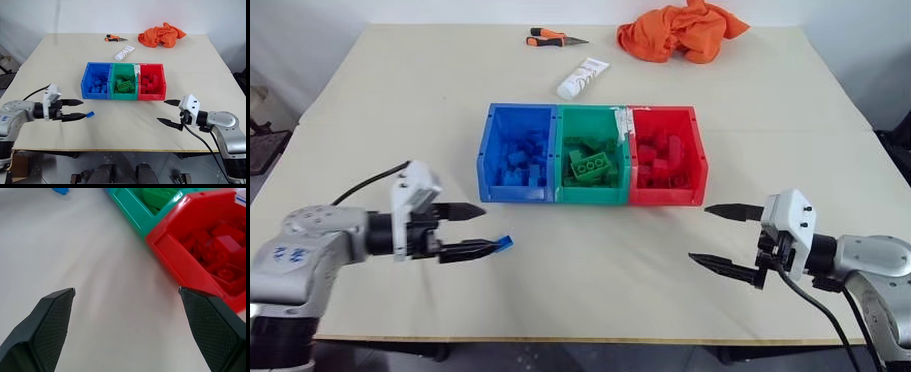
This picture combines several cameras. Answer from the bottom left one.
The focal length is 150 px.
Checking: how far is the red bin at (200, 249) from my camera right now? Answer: 18.2 cm.
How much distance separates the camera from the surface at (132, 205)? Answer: It's 20.1 cm away.
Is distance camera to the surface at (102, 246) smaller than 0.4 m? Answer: Yes
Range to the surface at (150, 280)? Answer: About 19.0 cm.
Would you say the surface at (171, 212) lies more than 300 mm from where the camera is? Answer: No
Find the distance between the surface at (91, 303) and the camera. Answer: About 16.6 cm.
